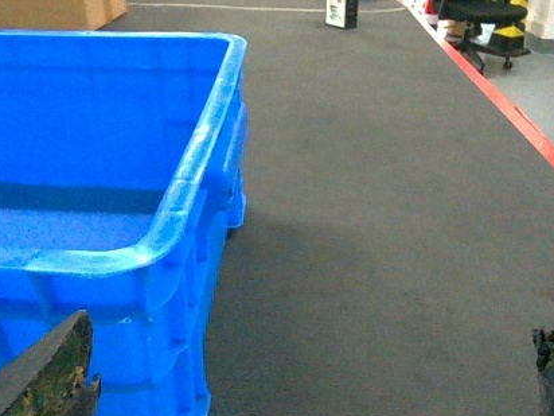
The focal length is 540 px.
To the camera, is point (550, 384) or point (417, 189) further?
point (417, 189)

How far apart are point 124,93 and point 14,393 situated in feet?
1.45

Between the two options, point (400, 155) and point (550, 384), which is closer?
point (550, 384)

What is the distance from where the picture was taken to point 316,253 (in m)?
0.49

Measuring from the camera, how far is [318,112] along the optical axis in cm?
81.6

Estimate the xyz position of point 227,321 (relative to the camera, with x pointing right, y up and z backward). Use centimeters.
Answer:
(-3.8, -8.7, -41.3)

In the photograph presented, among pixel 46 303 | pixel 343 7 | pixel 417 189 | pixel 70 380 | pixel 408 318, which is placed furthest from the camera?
pixel 343 7

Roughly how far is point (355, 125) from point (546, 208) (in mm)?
283

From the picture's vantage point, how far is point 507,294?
45.1 cm

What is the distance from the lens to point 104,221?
50.1 centimetres

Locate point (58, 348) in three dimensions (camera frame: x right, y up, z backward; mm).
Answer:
(-35, -23, -86)

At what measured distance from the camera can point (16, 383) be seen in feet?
0.26

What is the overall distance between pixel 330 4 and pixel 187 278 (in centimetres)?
117.6

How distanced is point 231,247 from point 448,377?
0.21m

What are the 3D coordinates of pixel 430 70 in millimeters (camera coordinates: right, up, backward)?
(281, 251, -999)

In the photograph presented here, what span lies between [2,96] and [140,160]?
13.9 centimetres

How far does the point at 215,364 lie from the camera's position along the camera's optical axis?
37.6 cm

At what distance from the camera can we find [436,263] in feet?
1.60

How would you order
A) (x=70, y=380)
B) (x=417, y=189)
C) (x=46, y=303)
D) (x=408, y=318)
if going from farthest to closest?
(x=417, y=189)
(x=408, y=318)
(x=46, y=303)
(x=70, y=380)

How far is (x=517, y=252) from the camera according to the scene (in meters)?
0.51

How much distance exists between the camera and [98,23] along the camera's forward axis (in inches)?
47.89

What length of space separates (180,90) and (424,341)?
29.2 centimetres

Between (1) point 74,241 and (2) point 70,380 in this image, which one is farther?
(1) point 74,241
